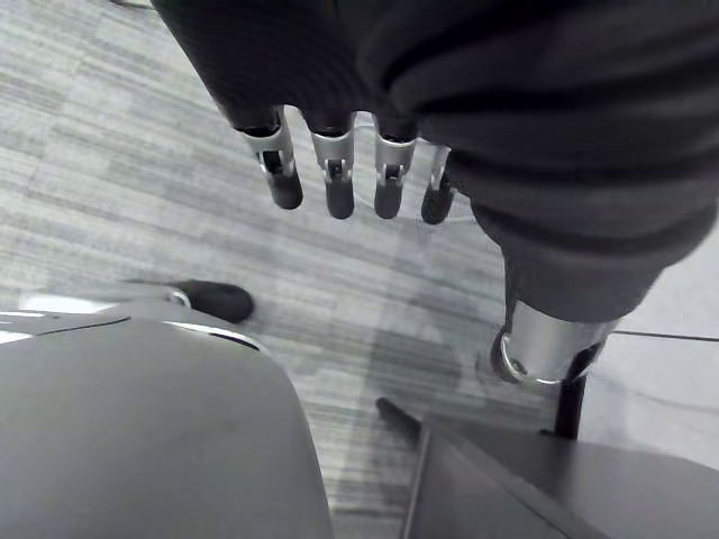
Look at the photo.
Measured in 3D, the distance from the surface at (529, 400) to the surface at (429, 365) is 245 millimeters.
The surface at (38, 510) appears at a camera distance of 77 millimeters.
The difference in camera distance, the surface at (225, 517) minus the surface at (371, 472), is -531 millimeters.
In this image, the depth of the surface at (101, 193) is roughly 555 millimeters.
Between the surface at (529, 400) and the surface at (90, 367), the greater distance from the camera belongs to the surface at (529, 400).
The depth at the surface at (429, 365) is 680 millimeters.
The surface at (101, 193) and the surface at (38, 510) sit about 629 millimeters from each other.
